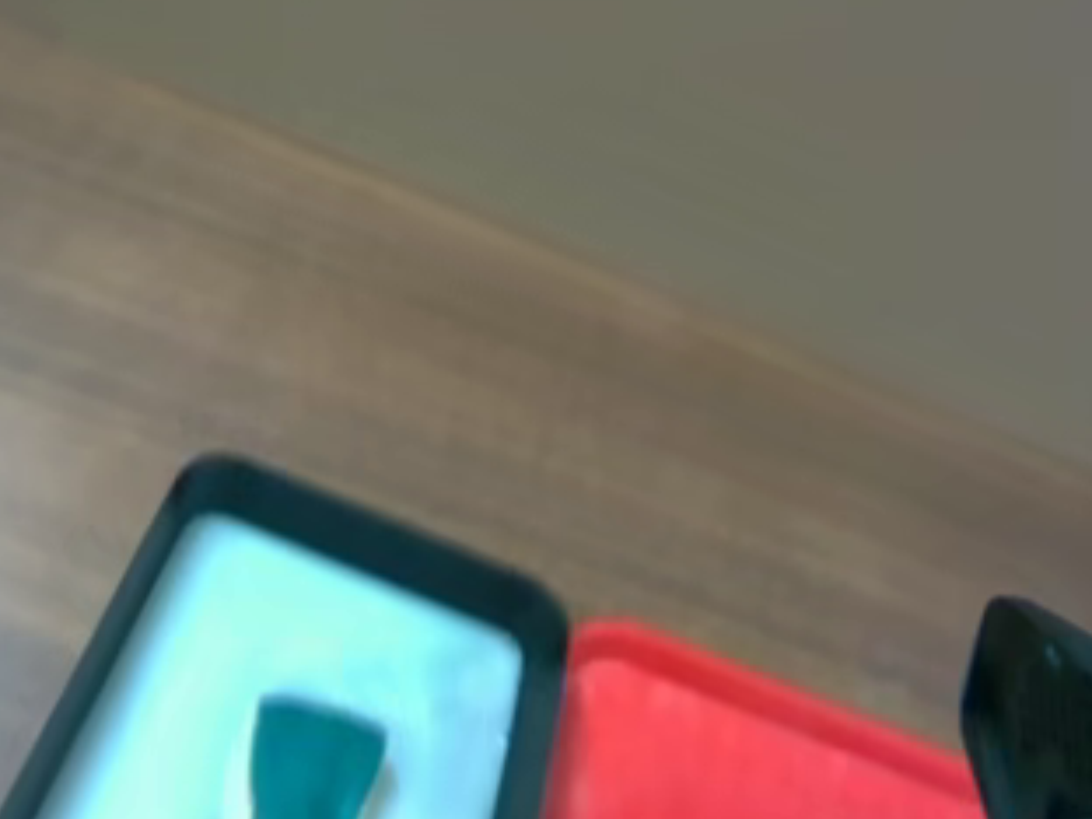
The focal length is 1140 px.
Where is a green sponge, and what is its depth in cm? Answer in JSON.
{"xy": [316, 747], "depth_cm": 44.1}
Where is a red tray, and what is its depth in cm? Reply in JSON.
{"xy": [722, 785], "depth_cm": 50.8}
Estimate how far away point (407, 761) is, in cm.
47.5
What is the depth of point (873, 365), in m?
0.75
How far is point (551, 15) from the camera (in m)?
0.66
